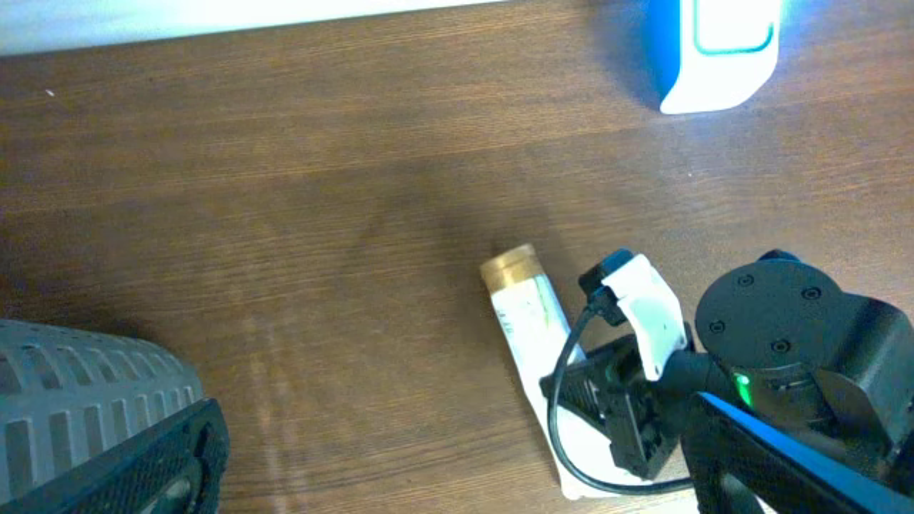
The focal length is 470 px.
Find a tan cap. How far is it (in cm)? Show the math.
Location: (506, 270)
Edges: (483, 278), (536, 257)
Apparent size = sqrt((536 - 483)^2 + (278 - 257)^2) = 57 px
True size: about 4.8 cm
Depth = focal length * true size / apparent size = 470 * 4.8 / 57 = 39.6 cm
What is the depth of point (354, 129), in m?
0.43
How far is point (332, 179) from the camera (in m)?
0.42
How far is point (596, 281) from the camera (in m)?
0.30
